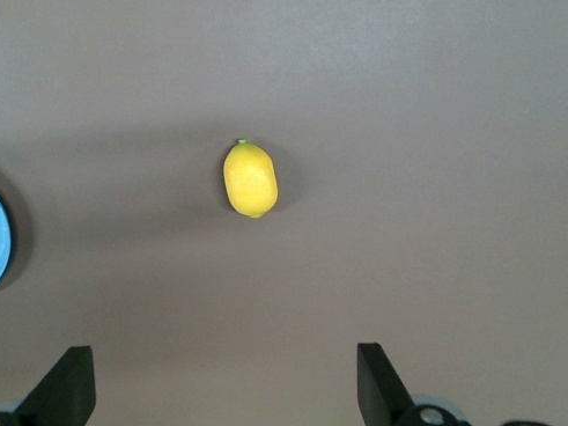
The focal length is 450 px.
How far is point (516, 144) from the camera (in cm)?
54.8
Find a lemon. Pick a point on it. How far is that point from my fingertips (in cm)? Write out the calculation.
Where the fingertips would meet: at (226, 350), depth ≈ 16.4 cm
Lemon: at (251, 190), depth ≈ 50.3 cm
Forward = object depth - fingertip depth = 50.3 - 16.4 = 33.9 cm
Right of the fingertips ≈ 0.6 cm
Down from the fingertips ≈ -5.6 cm
Straight-line distance = sqrt(forward^2 + right^2 + down^2) = sqrt(33.9^2 + 0.6^2 + (-5.6)^2) = 34.4 cm
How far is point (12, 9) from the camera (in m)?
0.512
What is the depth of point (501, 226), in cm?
57.5
